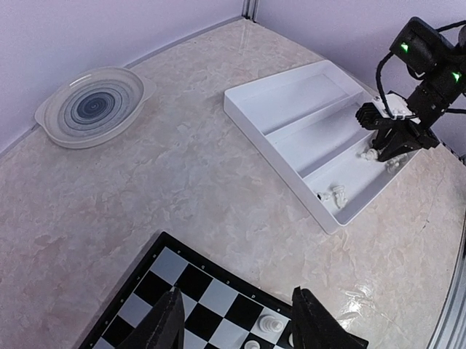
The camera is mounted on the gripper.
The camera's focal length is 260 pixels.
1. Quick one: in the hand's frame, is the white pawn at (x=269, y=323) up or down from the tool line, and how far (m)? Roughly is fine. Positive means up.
-0.16
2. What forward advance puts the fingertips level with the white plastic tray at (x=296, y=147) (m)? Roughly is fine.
0.30
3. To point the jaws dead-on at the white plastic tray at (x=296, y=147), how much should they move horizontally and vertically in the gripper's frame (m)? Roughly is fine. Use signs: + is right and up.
0.10, -0.04
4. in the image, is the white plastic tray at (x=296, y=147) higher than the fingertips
yes
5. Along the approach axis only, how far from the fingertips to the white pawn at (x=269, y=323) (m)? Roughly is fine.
0.08
